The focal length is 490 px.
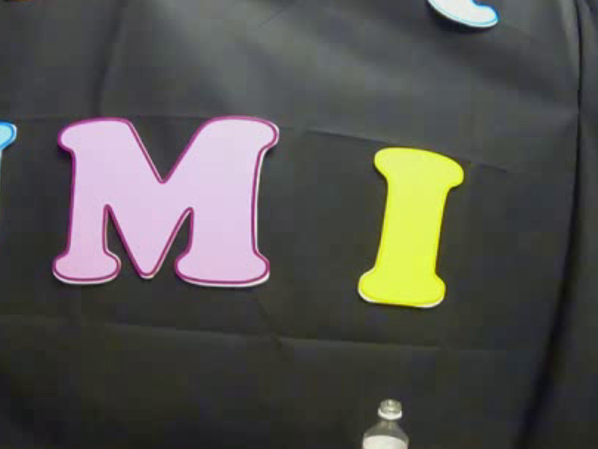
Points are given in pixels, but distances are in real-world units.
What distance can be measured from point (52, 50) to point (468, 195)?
813 mm

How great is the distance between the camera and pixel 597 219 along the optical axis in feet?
2.711

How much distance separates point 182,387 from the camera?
741 millimetres

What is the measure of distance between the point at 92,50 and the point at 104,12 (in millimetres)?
97

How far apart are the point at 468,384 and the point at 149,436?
2.026 feet

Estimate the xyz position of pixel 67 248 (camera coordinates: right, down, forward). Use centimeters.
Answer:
(-38.3, 2.6, 72.6)

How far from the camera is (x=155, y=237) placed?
2.465 ft

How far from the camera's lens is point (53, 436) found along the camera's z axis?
0.697 meters

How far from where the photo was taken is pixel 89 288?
0.728 meters

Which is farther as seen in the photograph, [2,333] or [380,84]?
[380,84]

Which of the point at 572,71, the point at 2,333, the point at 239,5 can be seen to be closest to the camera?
the point at 2,333

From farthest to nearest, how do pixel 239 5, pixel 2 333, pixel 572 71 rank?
pixel 572 71 → pixel 239 5 → pixel 2 333

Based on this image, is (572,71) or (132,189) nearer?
(132,189)

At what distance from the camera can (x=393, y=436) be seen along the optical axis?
0.533m

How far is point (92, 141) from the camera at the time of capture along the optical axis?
0.740 m

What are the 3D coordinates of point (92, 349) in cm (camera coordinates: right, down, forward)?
(-35.3, 22.2, 72.2)

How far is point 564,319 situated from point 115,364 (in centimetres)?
86.6

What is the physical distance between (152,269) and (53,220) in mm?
199

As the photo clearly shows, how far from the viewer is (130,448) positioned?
717 mm

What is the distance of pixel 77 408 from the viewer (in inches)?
27.91

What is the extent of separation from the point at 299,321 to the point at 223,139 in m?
0.370

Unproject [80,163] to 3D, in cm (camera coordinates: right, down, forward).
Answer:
(-35.8, -13.6, 73.5)

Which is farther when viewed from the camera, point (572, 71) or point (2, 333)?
point (572, 71)
